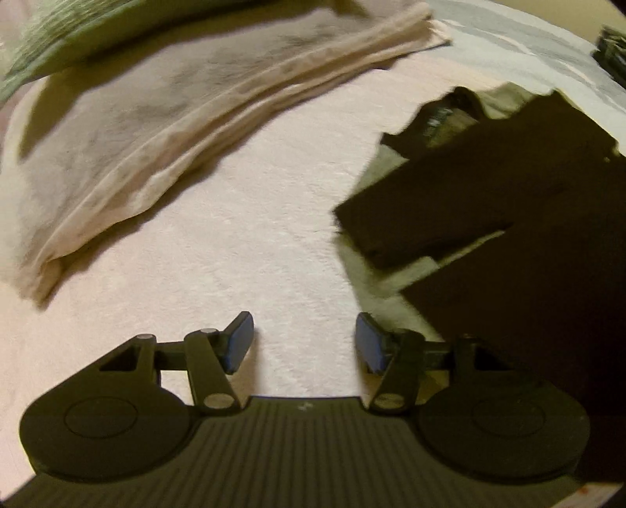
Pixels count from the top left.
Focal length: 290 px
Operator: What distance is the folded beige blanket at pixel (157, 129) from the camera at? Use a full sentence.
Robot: From the viewpoint of this photo, the folded beige blanket at pixel (157, 129) is 22.7 cm away.
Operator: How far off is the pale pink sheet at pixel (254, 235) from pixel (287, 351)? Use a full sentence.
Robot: The distance separating pixel (287, 351) and the pale pink sheet at pixel (254, 235) is roughly 9.5 cm.
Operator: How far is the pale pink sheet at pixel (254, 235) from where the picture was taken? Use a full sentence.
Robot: As far as I can tell, the pale pink sheet at pixel (254, 235) is 22.1 cm from the camera.
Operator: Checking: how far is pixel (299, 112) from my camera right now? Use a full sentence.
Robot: In camera coordinates, pixel (299, 112) has a depth of 30.4 cm.
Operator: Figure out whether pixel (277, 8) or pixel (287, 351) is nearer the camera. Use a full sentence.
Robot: When pixel (287, 351) and pixel (277, 8) are compared by distance to the camera, the closer is pixel (287, 351).
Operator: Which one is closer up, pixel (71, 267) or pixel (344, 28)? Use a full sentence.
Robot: Of pixel (71, 267) and pixel (344, 28), the lower depth value goes to pixel (71, 267).
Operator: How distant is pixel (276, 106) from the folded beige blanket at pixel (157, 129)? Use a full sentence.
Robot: The straight-line distance between the folded beige blanket at pixel (157, 129) and pixel (276, 106) is 13.5 cm.
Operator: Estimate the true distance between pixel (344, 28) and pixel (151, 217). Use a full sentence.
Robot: Pixel (344, 28) and pixel (151, 217) sit about 32.1 cm from each other.
